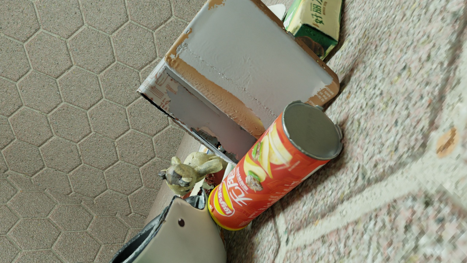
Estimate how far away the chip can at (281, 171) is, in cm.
40.4
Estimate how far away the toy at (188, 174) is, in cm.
59.8
